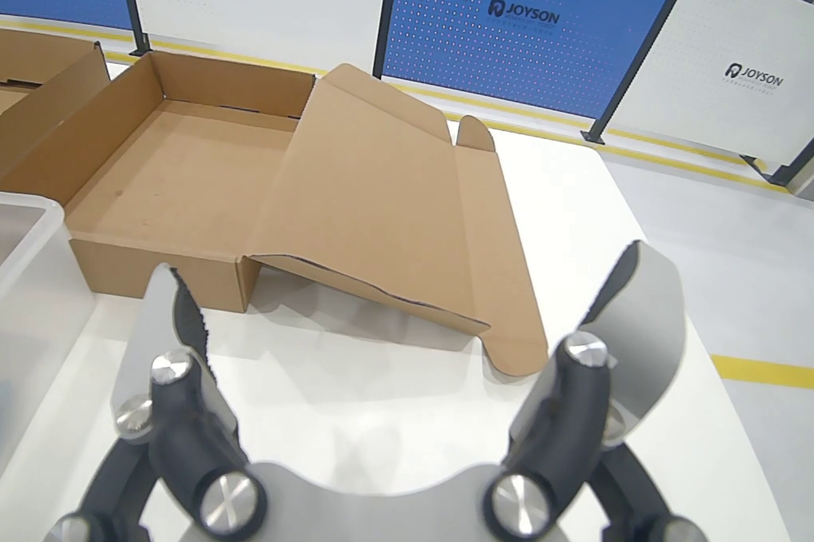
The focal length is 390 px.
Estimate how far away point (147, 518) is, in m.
0.21
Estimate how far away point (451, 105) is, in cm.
237.7
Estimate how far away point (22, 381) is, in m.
0.23
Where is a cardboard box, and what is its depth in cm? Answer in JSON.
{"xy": [193, 165], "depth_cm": 42.8}
